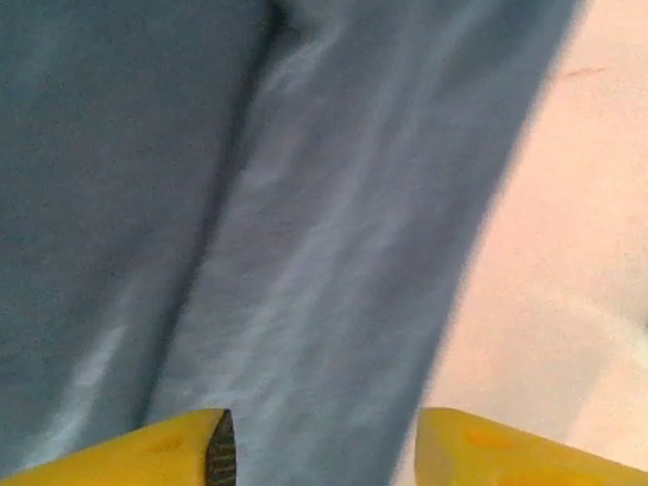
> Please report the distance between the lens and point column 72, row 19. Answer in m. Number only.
0.120
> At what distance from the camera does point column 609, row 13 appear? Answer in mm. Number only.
226
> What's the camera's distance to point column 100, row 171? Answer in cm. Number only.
13.6
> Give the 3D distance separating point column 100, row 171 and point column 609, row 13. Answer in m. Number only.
0.192
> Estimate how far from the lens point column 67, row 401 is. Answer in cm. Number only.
15.5
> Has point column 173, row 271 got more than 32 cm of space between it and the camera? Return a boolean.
false
